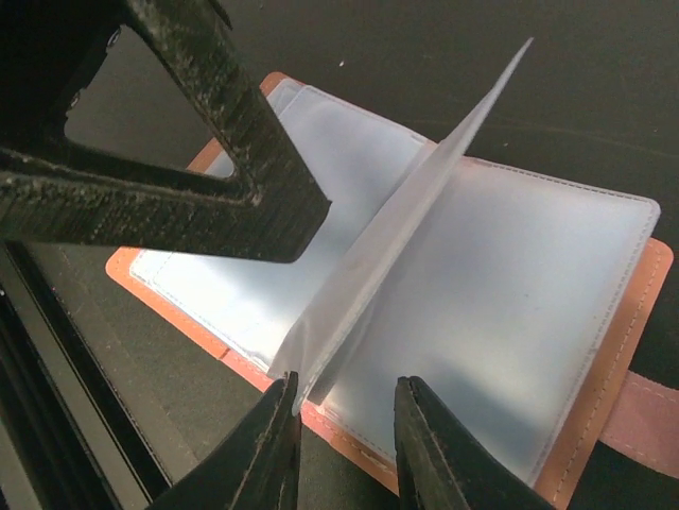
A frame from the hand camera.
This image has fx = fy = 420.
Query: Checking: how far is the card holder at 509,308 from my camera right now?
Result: I'd estimate 119 millimeters.
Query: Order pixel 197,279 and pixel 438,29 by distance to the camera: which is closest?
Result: Pixel 197,279 is closer to the camera.
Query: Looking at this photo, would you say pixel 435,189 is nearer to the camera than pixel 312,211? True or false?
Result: False
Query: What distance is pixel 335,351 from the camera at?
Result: That's 123 millimeters.
